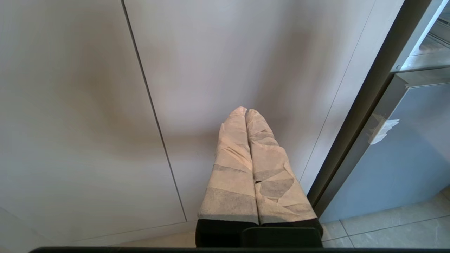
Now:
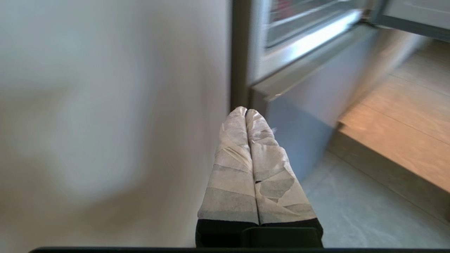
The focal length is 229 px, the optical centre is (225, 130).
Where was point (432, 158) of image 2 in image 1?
hidden
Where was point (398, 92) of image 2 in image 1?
hidden
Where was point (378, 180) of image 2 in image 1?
hidden
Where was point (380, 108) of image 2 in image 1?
hidden
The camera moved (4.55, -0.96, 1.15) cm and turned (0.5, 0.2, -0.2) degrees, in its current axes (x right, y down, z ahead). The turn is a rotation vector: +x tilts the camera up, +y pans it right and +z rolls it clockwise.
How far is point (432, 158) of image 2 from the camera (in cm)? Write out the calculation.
Match in image 1: hidden, so can't triangulate
Depth ≈ 130.8 cm
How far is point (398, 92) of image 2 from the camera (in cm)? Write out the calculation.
Match in image 1: hidden, so can't triangulate
Depth ≈ 171.7 cm
